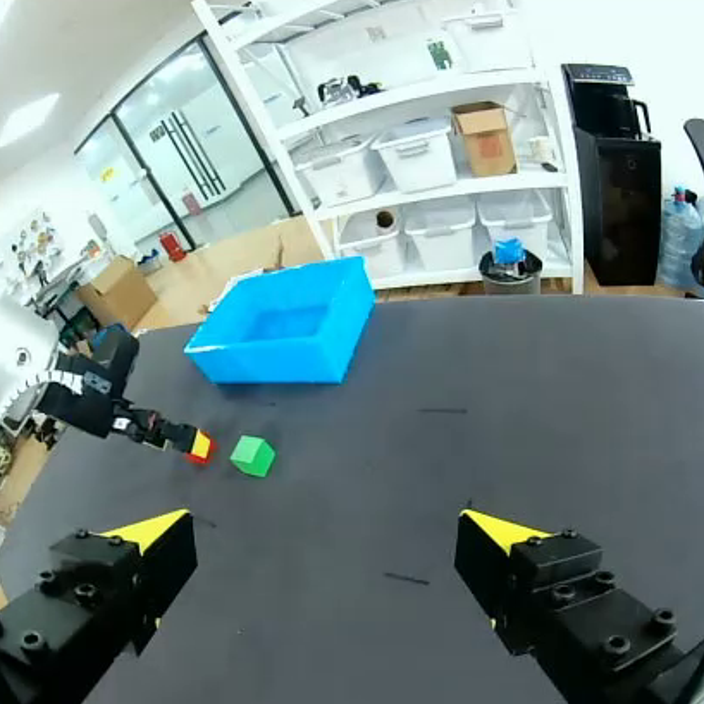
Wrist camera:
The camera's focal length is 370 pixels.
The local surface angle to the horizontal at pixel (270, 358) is 90°.
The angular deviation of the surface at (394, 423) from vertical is 90°.
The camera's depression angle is 38°.
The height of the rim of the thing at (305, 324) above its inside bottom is 2.7 inches.
